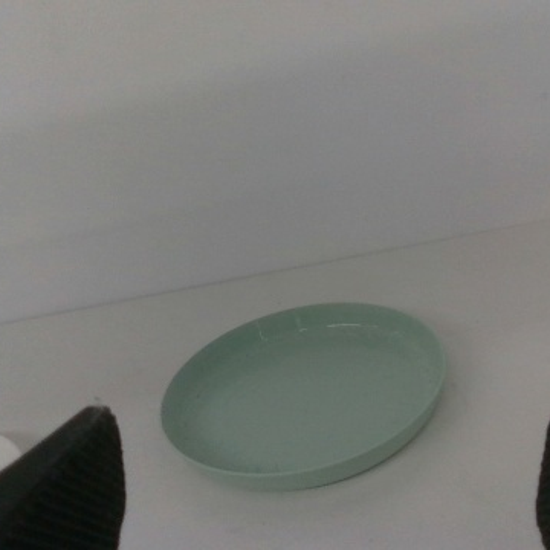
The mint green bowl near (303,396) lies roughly 33.5 cm from the fingertips.
